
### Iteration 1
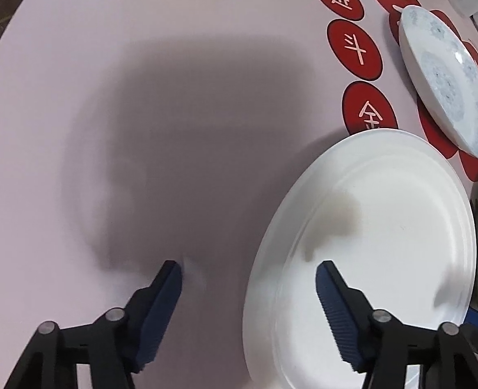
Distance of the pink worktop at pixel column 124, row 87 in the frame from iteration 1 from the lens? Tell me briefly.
12.8 cm, roughly.

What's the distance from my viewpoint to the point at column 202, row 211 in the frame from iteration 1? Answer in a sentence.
The camera is 13.1 cm from the point at column 202, row 211 in the frame from iteration 1.


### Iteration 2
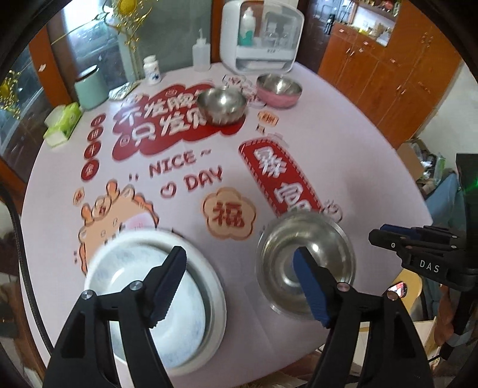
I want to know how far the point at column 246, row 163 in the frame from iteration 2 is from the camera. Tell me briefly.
It's 34.2 cm away.

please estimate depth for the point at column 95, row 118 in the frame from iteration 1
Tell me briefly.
12.3 cm from the camera.


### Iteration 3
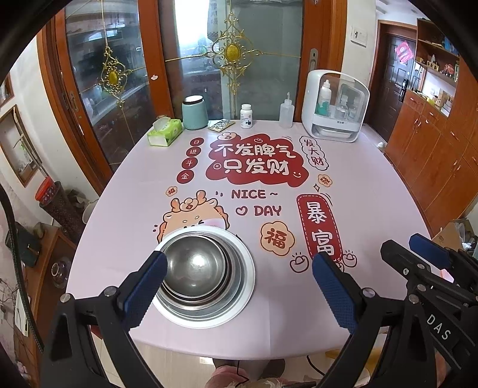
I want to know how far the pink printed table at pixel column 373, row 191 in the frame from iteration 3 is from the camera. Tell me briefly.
It's roughly 50.3 cm from the lens.

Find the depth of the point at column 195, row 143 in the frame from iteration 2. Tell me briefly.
Approximately 35.7 cm.

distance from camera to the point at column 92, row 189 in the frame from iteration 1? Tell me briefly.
Maybe 12.0 cm.

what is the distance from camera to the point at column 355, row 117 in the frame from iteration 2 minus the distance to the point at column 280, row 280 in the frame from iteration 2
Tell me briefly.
22.9 cm behind.

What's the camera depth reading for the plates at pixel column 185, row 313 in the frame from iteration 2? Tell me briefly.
It's about 20.5 cm away.

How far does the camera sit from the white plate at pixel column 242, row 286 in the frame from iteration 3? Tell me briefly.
That's 32.8 cm.

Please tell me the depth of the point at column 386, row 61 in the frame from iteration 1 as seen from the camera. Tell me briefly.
That's 17.2 cm.

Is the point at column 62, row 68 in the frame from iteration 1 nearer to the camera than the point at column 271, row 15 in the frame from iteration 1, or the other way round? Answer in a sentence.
The point at column 62, row 68 in the frame from iteration 1 is the nearer one.

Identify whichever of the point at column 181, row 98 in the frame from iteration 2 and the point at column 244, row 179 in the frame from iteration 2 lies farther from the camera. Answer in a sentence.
I'd go with the point at column 181, row 98 in the frame from iteration 2.

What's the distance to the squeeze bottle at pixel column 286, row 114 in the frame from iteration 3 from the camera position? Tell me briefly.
Estimated at 70.8 cm.

